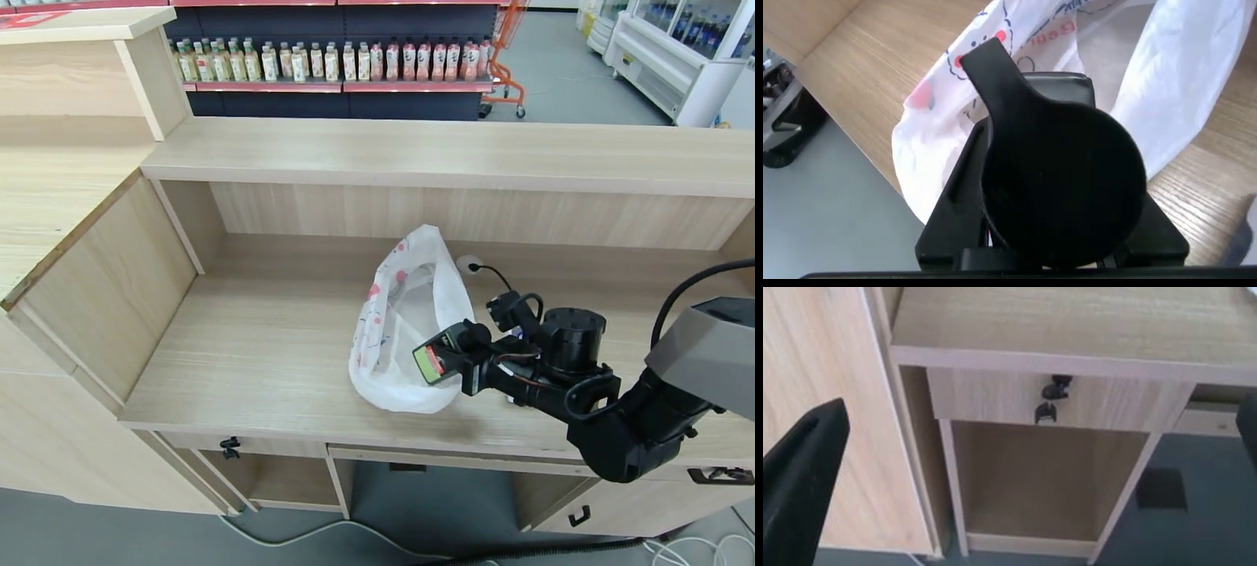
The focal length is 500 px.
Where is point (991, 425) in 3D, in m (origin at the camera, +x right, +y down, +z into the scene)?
(-0.043, 0.001, 1.128)

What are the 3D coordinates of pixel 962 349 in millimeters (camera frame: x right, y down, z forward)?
(-47, -74, 486)

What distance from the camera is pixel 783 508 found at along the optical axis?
91mm

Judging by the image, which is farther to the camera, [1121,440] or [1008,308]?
[1121,440]

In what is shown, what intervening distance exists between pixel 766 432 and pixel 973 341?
339 mm

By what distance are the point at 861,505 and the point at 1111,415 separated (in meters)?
0.47

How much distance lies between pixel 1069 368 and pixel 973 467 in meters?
0.58

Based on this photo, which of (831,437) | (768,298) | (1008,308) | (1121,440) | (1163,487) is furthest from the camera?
(1163,487)

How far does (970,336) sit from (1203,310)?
0.25m

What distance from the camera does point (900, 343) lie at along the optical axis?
0.49 metres

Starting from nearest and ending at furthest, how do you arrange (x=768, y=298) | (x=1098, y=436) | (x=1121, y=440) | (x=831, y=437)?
1. (x=831, y=437)
2. (x=768, y=298)
3. (x=1121, y=440)
4. (x=1098, y=436)

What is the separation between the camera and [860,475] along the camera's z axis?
743 mm

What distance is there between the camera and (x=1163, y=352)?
0.50m

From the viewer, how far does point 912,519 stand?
34.33 inches

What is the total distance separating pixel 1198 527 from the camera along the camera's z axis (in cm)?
116.8

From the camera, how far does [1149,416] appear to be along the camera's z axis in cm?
59.3

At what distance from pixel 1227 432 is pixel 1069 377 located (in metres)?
0.22

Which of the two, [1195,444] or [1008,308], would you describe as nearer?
[1008,308]

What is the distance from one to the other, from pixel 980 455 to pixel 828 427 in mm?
975

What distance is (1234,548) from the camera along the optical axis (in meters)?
1.15

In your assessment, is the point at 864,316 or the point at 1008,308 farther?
the point at 1008,308

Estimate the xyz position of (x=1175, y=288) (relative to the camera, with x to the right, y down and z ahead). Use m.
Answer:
(0.178, -0.149, 0.551)

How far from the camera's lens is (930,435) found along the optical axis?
750 mm
